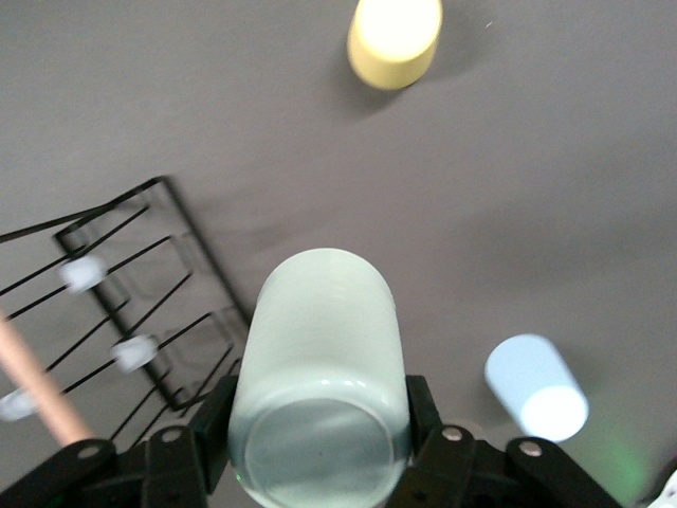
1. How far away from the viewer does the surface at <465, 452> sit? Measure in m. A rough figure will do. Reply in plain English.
From where the picture was taken, the surface at <465, 452> is about 0.10 m away.
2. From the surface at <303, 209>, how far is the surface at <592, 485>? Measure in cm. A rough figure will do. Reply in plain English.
The distance of the surface at <303, 209> from the surface at <592, 485> is about 34 cm.
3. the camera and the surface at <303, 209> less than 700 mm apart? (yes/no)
Yes
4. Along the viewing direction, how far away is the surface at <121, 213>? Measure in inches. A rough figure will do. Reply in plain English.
Looking through the camera, the surface at <121, 213> is about 16 in away.
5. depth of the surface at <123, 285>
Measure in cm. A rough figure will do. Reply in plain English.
The distance from the camera to the surface at <123, 285> is 43 cm.
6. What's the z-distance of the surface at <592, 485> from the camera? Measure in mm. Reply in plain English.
The depth of the surface at <592, 485> is 92 mm.
